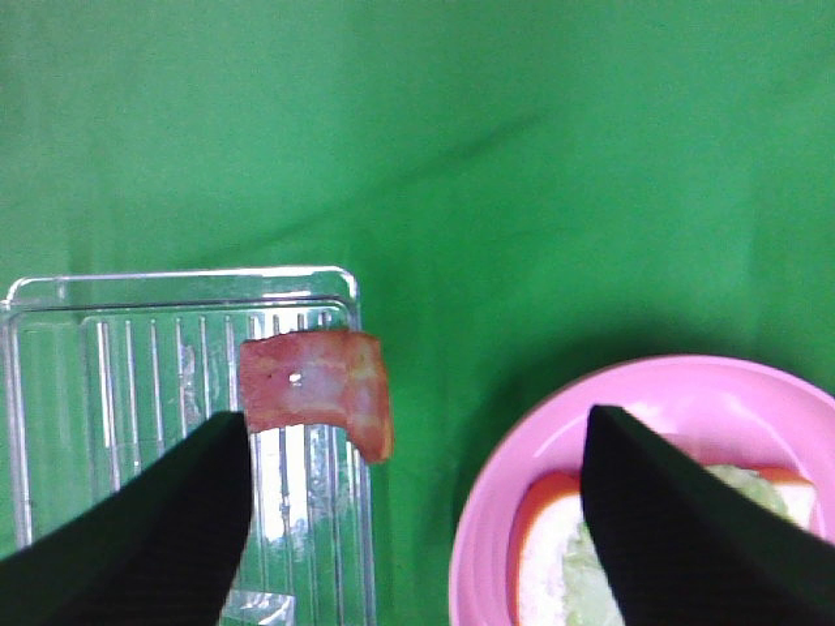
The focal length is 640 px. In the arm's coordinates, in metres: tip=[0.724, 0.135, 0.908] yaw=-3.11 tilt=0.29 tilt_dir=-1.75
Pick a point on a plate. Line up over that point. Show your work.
Plate: at (737, 411)
Going straight down, the gripper lands at: (383, 321)
Gap right in the picture ~ 0.161 m
Gap up in the picture ~ -0.037 m
Picture right, in the arm's axes = (cos(yaw), sin(yaw)) = (cos(-3.11), sin(-3.11)) = (-1.000, -0.032)
Picture up, in the arm's axes = (-sin(yaw), cos(yaw)) = (0.032, -1.000)
Move = gap right * picture right + gap up * picture up = 0.161 * (-1.000, -0.032) + (-0.037) * (0.032, -1.000) = (-0.162, 0.032) m
Target = tip + move = (0.724, 0.135) + (-0.162, 0.032) = (0.562, 0.167) m
Length of the move = sqrt((-0.162)**2 + 0.032**2) = 0.165 m
Already lined up (within 0.02 m)? 0.165 >= 0.02, so no
